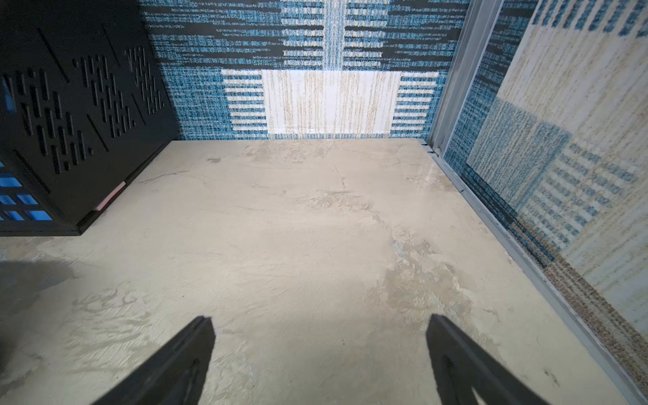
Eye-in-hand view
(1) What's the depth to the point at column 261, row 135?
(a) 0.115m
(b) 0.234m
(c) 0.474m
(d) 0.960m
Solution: c
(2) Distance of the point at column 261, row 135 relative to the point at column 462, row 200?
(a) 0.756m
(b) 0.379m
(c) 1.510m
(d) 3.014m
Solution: b
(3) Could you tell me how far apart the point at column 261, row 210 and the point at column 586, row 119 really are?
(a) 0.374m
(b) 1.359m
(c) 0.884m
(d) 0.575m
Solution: a
